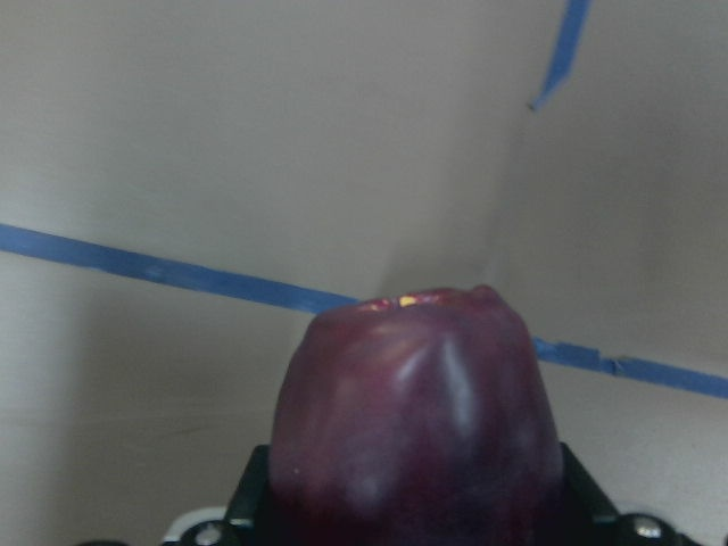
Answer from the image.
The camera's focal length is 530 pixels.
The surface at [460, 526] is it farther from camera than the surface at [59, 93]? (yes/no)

No.

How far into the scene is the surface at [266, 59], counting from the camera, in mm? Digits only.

204

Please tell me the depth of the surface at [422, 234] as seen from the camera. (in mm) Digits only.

218

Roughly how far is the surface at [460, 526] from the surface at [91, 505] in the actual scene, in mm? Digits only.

160

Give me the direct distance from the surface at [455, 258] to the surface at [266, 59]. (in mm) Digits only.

109

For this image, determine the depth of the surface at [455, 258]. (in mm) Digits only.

221

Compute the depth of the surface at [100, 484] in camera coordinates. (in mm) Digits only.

211

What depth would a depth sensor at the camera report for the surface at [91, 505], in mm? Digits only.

212

